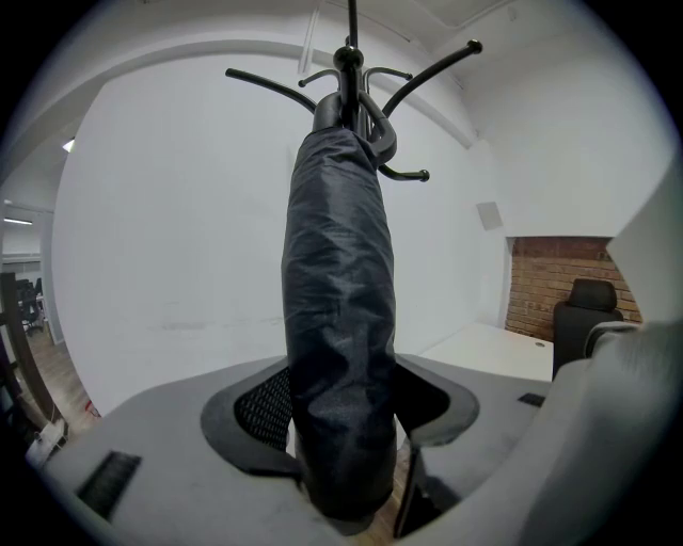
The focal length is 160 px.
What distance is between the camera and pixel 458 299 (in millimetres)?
884

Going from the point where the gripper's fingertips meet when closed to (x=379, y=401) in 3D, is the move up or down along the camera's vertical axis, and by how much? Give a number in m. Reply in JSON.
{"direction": "down", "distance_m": 0.019}

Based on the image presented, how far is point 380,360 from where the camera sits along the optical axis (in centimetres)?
8.1

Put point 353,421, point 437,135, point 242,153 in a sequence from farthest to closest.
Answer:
point 437,135
point 242,153
point 353,421

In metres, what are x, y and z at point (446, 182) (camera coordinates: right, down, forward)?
(0.646, -0.558, 0.814)

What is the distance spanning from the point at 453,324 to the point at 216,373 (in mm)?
1150

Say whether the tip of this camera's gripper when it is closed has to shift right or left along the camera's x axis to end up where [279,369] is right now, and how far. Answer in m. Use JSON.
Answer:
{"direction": "left", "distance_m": 0.043}

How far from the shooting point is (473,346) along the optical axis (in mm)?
762

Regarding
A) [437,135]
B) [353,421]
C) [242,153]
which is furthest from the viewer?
[437,135]

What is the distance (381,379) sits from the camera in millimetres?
79

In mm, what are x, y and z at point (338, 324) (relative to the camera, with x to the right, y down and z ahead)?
(-1, 26, 78)

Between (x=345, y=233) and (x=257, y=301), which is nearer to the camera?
(x=345, y=233)

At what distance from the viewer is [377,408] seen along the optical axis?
0.074 m

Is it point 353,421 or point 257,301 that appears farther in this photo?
point 257,301

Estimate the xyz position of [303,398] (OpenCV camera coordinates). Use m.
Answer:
(-0.021, 0.070, 0.075)

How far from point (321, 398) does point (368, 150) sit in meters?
0.160

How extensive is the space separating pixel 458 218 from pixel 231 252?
3.886ft

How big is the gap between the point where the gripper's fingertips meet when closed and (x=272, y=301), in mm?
389

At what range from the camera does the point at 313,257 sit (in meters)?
0.087

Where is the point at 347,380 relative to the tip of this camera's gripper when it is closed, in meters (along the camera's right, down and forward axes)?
(-0.005, 0.001, -0.037)

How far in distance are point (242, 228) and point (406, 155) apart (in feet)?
2.652

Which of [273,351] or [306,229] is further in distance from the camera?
[273,351]

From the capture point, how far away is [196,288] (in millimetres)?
355

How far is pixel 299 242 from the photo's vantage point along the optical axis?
0.091 m

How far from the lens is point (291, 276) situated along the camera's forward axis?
0.090 meters

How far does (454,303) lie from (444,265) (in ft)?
0.883

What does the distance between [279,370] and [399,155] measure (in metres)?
0.907
